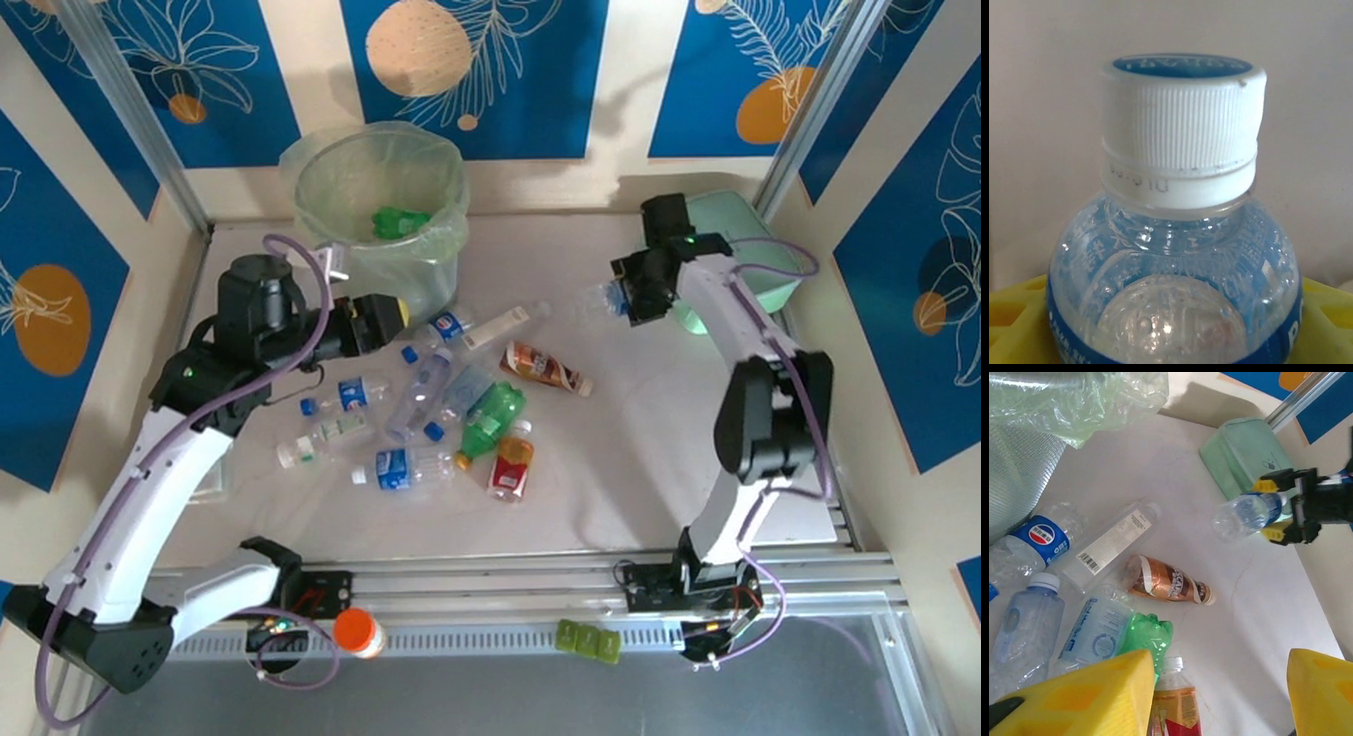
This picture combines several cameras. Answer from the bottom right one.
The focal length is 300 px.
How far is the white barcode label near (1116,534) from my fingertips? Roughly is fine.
approximately 349 millimeters
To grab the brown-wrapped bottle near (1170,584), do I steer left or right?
left
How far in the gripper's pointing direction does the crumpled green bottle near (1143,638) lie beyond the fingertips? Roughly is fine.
approximately 224 millimeters
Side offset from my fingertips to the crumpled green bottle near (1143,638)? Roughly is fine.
left: 95 millimeters
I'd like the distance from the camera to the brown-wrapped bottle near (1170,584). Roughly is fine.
approximately 432 millimeters
